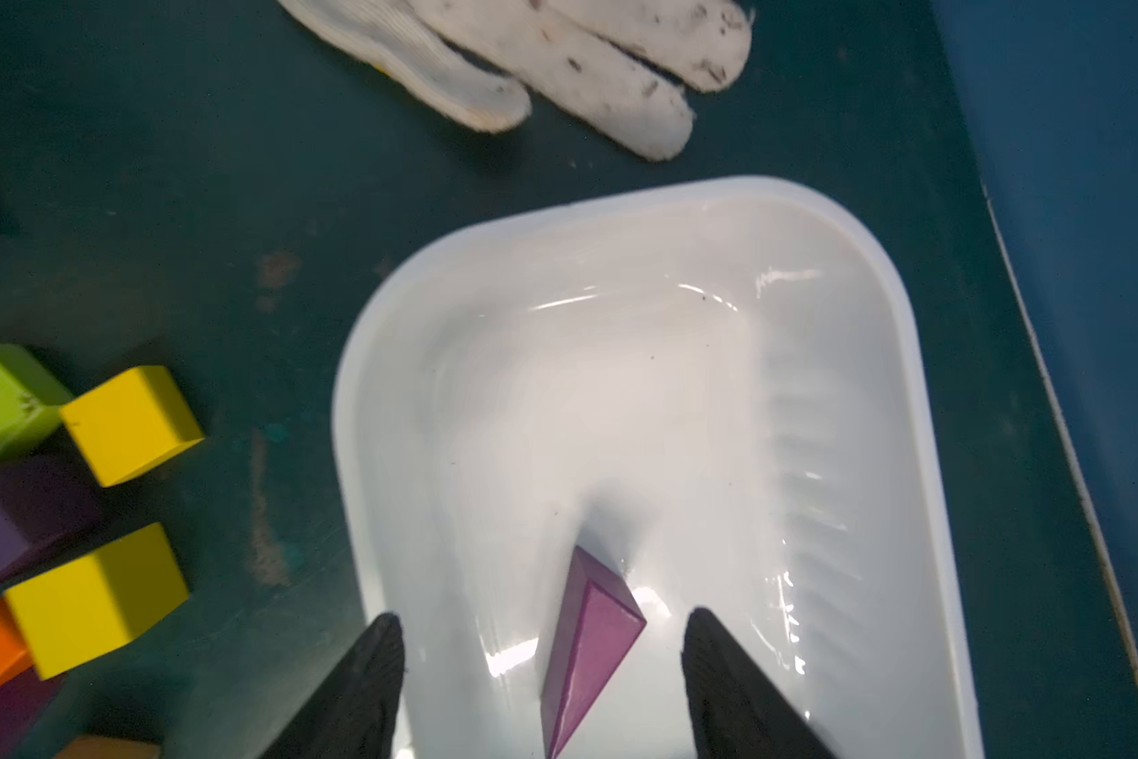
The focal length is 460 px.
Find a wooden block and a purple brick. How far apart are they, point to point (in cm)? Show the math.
Wooden block: pixel (93, 602), depth ≈ 14.6 cm
Purple brick: pixel (598, 628), depth ≈ 15.3 cm
Gap in the image plane ≈ 16.3 cm
Depth gap = 15.3 − 14.6 = 0.7 cm
Distance = √(gap in the image plane² + depth gap²) = √(16.3² + 0.7²) = 16.3 cm
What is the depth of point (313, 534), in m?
0.178
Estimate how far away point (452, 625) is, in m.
0.173
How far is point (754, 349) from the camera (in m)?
0.186
